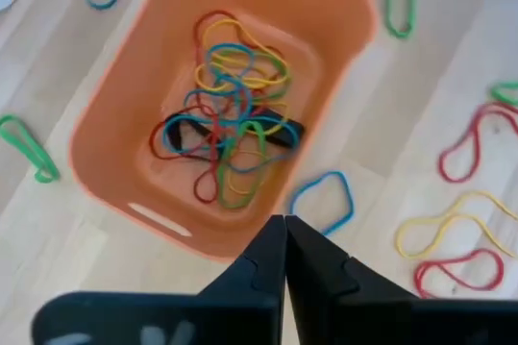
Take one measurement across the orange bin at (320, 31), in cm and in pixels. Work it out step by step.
True span: about 14.3 cm
Opposite edges: (125, 42), (312, 142)
Apparent span = sqrt((312 - 125)^2 + (142 - 42)^2) = 212 px
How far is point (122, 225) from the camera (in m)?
0.27
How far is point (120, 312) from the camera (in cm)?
3.5
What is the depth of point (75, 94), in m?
0.28
